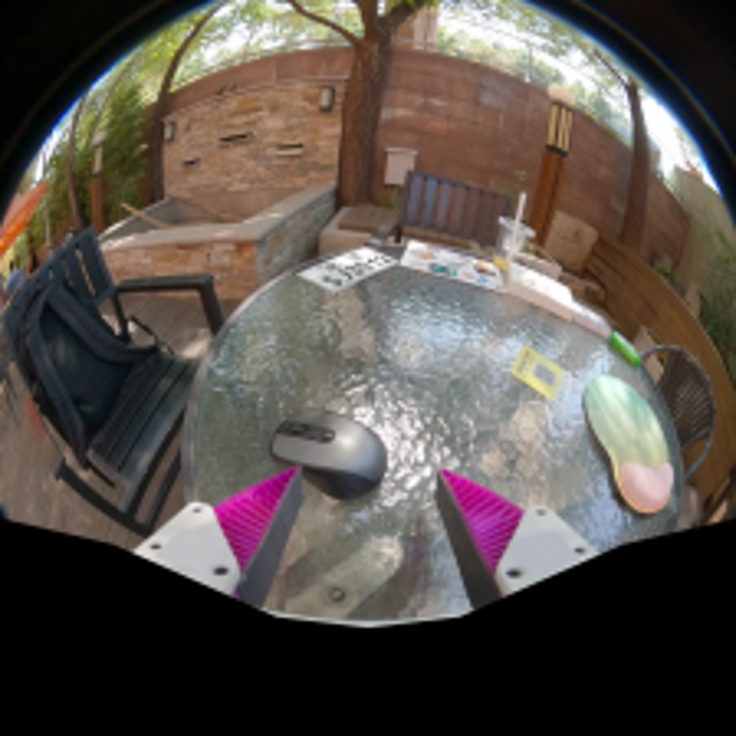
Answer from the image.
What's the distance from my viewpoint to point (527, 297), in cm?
47.6 cm
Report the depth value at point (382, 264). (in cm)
49.8 cm
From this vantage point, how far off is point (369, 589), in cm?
15.5 cm
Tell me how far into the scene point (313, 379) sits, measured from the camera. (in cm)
28.9 cm
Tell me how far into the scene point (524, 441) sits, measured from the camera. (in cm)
25.5 cm
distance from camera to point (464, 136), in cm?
226.4 cm
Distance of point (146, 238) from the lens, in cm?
145.0 cm
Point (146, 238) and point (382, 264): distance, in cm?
206.4 cm
